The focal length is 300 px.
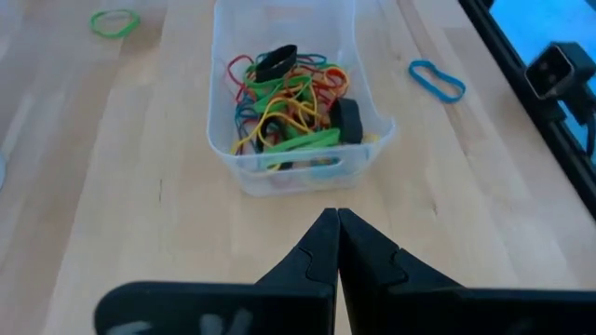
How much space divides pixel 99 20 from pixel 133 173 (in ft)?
0.866

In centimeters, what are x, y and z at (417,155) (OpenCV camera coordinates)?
(11.8, -1.5, 30.3)

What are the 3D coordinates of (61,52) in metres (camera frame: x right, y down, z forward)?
(-0.300, -0.149, 0.375)

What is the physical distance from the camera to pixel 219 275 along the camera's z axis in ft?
0.800

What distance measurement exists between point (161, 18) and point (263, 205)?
0.319m

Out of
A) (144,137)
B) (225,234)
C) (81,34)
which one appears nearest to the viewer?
(225,234)

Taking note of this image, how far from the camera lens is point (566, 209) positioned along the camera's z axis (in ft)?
0.901

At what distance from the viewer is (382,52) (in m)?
0.379

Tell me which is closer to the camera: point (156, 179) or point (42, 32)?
point (156, 179)

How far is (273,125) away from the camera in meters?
0.284

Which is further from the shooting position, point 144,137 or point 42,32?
point 42,32

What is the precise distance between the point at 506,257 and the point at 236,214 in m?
0.235

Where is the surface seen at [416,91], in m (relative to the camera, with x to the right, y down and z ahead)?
(0.134, -0.091, 0.347)

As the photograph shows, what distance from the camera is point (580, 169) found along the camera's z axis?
0.290m

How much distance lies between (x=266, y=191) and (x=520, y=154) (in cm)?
25.8

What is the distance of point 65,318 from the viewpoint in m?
0.227

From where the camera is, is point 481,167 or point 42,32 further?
point 42,32

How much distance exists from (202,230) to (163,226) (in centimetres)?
3.5

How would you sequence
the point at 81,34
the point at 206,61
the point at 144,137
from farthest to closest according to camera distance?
the point at 81,34
the point at 206,61
the point at 144,137

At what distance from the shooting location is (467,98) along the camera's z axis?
1.122 ft

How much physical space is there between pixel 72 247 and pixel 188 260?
0.102 meters

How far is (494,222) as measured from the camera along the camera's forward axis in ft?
0.879

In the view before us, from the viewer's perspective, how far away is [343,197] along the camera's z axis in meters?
0.278
